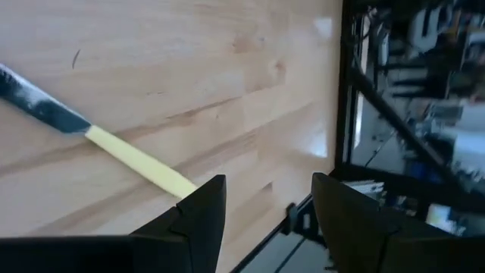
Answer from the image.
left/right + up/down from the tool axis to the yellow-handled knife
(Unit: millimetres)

left 137, then up 32

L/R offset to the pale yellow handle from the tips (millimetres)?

left 90

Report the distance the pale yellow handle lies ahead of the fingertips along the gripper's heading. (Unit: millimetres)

82

